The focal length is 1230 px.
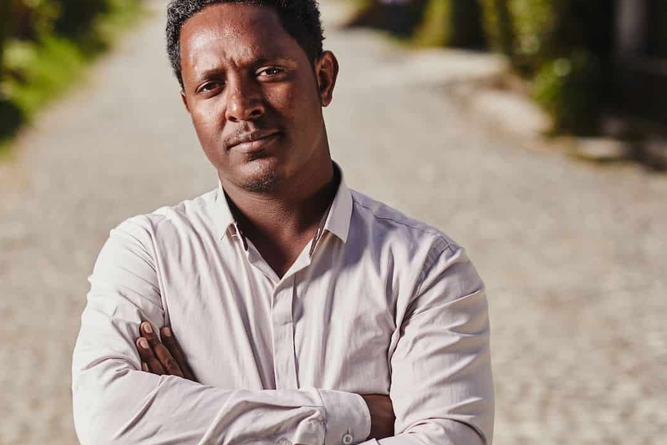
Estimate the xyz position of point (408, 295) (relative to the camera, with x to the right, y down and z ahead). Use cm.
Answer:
(14, 13, 223)

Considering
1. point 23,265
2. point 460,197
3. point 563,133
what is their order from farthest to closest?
point 563,133
point 460,197
point 23,265

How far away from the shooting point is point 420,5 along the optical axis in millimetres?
29069

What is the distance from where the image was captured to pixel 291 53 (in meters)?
2.20

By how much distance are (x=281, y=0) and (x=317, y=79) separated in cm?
18

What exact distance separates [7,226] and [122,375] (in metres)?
7.95

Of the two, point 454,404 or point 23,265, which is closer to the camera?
point 454,404

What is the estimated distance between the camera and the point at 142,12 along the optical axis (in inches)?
1711

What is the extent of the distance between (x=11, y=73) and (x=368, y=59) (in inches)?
280

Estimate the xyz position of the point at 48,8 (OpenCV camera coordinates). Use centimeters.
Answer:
(-571, -429, 2438)

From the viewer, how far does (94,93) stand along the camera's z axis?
19771 mm

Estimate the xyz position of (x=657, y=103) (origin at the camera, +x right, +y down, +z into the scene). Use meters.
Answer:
(3.23, -1.19, 12.39)

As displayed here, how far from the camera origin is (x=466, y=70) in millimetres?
20170

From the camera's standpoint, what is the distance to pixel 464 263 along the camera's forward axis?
2311 millimetres

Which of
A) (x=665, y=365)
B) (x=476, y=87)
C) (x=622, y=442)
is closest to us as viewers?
(x=622, y=442)

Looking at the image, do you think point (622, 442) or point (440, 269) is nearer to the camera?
point (440, 269)

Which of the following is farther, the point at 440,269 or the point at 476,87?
the point at 476,87

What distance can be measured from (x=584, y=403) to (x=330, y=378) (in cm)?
367

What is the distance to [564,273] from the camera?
26.2ft

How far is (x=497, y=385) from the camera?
19.6ft

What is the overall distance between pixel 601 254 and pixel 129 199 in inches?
167

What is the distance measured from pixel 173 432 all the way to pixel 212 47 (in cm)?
69

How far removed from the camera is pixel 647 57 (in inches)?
517
